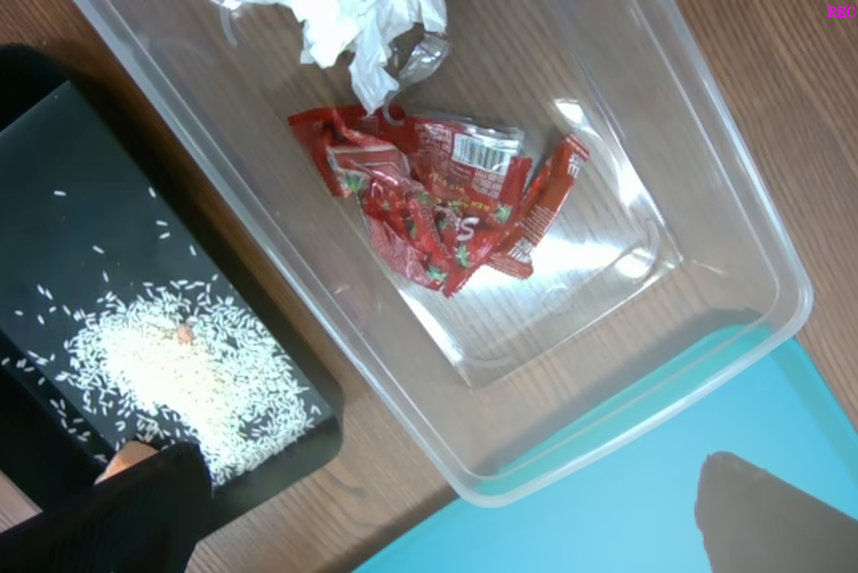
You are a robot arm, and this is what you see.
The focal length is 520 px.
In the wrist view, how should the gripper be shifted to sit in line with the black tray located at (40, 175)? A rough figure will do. left 24 cm, up 0 cm
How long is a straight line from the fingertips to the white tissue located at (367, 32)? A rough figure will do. 21 cm
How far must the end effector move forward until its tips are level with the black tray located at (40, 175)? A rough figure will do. 22 cm
